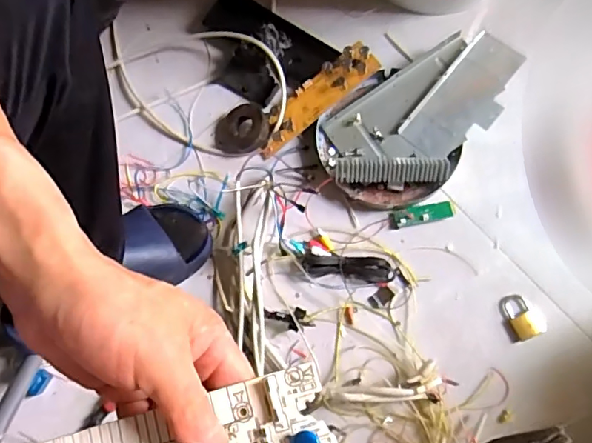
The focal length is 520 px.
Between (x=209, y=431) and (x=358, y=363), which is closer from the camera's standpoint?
(x=209, y=431)

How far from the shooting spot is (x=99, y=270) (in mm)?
250

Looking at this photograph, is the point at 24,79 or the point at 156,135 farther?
the point at 156,135

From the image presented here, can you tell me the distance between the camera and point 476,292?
68.1cm

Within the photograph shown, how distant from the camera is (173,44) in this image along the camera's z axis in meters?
0.79

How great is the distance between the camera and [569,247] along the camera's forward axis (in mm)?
718

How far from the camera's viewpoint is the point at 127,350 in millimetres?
231

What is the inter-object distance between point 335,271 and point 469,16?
44.6 cm

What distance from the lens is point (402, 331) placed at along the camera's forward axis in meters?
0.67

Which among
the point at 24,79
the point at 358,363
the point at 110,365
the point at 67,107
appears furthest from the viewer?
the point at 358,363

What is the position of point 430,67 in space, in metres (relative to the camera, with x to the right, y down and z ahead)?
(0.189, -0.217, 0.725)

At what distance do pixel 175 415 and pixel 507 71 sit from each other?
65.1 cm

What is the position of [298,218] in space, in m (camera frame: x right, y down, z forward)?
(0.004, -0.005, 0.707)

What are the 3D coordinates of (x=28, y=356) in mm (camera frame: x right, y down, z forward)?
(-333, 169, 643)

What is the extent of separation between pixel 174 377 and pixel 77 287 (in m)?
0.06

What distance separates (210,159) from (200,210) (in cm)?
7.7

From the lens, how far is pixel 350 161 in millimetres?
709

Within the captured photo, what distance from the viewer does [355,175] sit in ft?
2.30

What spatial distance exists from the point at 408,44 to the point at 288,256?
0.39 meters

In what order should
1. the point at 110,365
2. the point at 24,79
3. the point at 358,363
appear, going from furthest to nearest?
the point at 358,363, the point at 24,79, the point at 110,365

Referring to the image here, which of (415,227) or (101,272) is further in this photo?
(415,227)

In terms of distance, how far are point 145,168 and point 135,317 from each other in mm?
534

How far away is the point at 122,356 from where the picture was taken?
0.23m
